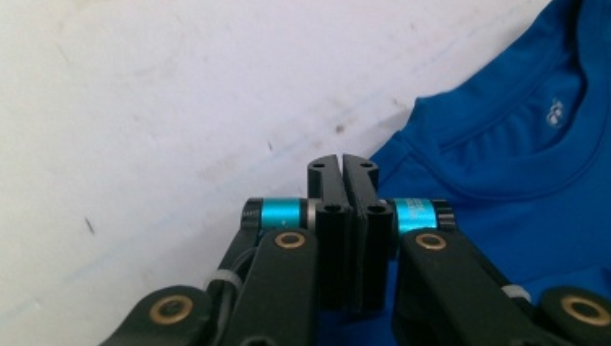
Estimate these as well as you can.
Q1. What's the range from the camera to the surface at (290, 203)? Round it. Say it as you would aloud.
A1. nine centimetres

Q2. The collar at (525, 161) — depth? Round it. Say it as you would aloud.
A2. fourteen centimetres

Q3. Which of the surface at (540, 273) and the surface at (293, 205) is the camera farther from?
A3. the surface at (540, 273)

Q4. Which is the more faraway one, the surface at (95, 85) or the surface at (0, 207)?
A4. the surface at (95, 85)

Q5. How far away from the viewer does the surface at (428, 341) sit? Round it. Say it as you would aloud.
A5. seven centimetres

Q6. Estimate the distance between the camera and the surface at (541, 210). Round it. Say it as you would aloud.
A6. thirteen centimetres

